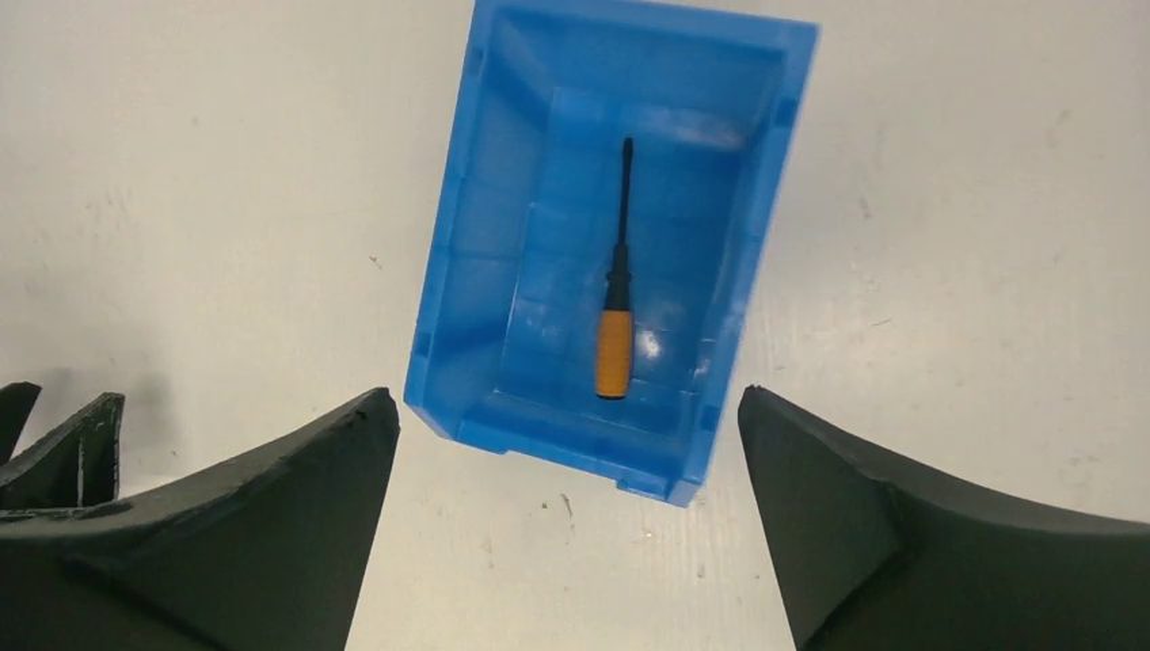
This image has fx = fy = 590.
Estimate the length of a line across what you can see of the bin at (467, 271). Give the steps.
True span ≈ 14.8 cm
Edge pixels: (443, 188), (757, 268)
Span in pixels = sqrt((757 - 443)^2 + (268 - 188)^2) = 324 px
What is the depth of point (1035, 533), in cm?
5.5
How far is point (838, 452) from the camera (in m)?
0.10
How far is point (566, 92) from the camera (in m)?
0.36
